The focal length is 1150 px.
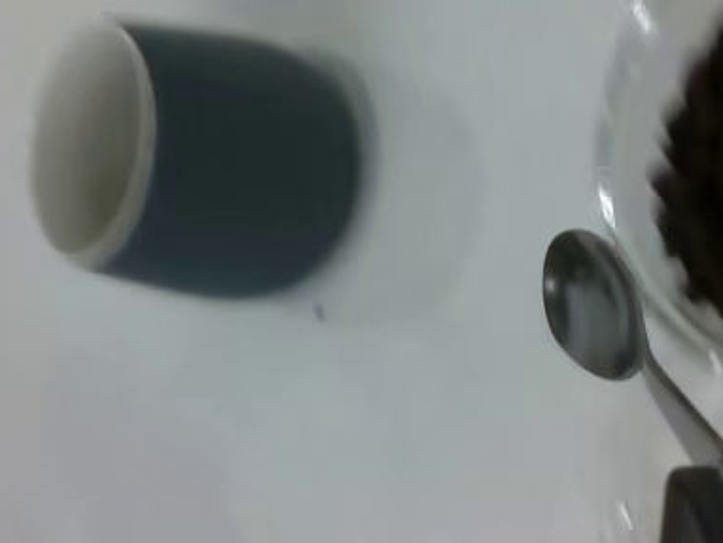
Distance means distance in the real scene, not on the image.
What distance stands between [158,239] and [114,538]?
8.05 inches

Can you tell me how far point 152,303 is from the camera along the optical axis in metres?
0.502

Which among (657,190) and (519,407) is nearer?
(657,190)

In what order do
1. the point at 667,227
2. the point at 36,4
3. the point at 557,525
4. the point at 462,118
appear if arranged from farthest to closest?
the point at 36,4 → the point at 462,118 → the point at 557,525 → the point at 667,227

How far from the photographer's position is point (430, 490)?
0.376 meters

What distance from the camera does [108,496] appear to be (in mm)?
517

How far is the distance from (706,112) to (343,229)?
0.621ft

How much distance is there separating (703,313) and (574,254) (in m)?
0.040

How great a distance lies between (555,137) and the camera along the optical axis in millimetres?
346

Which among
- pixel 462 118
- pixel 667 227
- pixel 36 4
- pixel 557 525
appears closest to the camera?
pixel 667 227

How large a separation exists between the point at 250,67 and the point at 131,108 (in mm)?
46

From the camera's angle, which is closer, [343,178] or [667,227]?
[667,227]

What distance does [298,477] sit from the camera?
42.4 centimetres

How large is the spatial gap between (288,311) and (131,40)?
0.408 feet

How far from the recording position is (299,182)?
1.264 feet

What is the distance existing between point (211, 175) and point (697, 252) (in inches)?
6.78

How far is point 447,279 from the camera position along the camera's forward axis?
37.6cm

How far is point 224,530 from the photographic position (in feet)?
1.489

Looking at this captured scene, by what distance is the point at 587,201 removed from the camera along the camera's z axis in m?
0.336

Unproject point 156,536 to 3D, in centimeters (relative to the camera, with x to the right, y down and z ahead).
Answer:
(-8.6, 11.1, 48.7)

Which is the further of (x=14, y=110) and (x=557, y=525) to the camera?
(x=14, y=110)

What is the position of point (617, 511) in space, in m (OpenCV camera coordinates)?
(0.071, 0.067, 0.324)

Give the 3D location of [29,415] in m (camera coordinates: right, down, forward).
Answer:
(-0.166, 0.072, 0.576)
